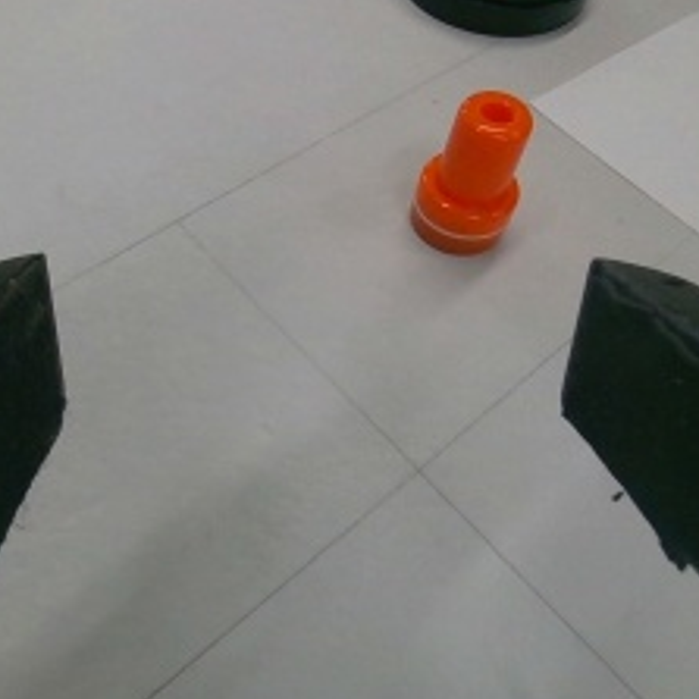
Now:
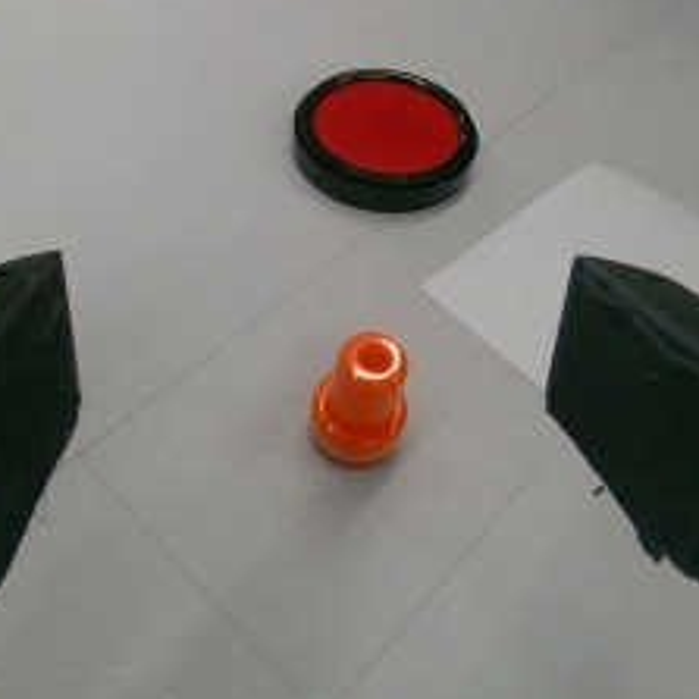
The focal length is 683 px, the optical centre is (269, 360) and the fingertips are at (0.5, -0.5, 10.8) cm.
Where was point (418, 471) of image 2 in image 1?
[522, 265]
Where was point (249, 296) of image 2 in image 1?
[349, 98]
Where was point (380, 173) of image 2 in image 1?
out of view
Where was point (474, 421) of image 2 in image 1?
[585, 224]
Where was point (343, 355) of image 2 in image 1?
[461, 116]
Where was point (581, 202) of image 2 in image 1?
out of view
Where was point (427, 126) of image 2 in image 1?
out of view
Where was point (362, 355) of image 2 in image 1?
[483, 109]
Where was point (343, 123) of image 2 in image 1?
out of view
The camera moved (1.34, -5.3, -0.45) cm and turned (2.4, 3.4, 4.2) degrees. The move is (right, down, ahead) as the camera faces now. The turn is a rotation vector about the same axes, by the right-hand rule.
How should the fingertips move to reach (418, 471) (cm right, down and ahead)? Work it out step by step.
Match in image 1: (522, 265)
Lens distortion: small
Corrected for the turn = (522, 265) rotated by (-2.4, -3.4, -4.2) degrees = (469, 279)
Shift in y = 279 - 471 = -192 px
Pixels from centre = 279 - 360 = -81 px
Depth = (focal length × move down - pixels from centre × move ahead) / shift = (683 × (-5.3) - (-81) × (-0.45)) / (-192) = (-3619.9 - 36.45) / (-192) = -3656.35 / (-192) = 19.0 cm
Right of the camera = (x - centre x) × depth / focal length = (418 - 269) × 19.0 / 683 = 4.1 cm
Down from the camera = (y - centre y) × depth / focal length = (471 - 360) × 19.0 / 683 = 3.1 cm
Offset = (right, down, depth) - fingertips = (4.1, 3.1, 19.0) - (0.5, -0.5, 10.8) = (3.6, 3.6, 8.2) cm
If I closed now, would that point be between the fingertips? no
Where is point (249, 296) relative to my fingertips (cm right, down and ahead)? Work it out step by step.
Match in image 1: (349, 98)
Lens distortion: small
Corrected for the turn = (349, 98) rotated by (-2.4, -3.4, -4.2) degrees = (289, 128)
Shift in y = 128 - 296 = -168 px
Pixels from centre = 128 - 360 = -232 px
Depth = (focal length × move down - pixels from centre × move ahead) / shift = (683 × (-5.3) - (-232) × (-0.45)) / (-168) = (-3619.9 - 104.4) / (-168) = -3724.3 / (-168) = 22.2 cm
Right of the camera = (x - centre x) × depth / focal length = (249 - 269) × 22.2 / 683 = -0.7 cm
Down from the camera = (y - centre y) × depth / focal length = (296 - 360) × 22.2 / 683 = -2.1 cm
Offset = (right, down, depth) - fingertips = (-0.7, -2.1, 22.2) - (0.5, -0.5, 10.8) = (-1.2, -1.6, 11.4) cm
If I closed now, would that point be between the fingertips? no
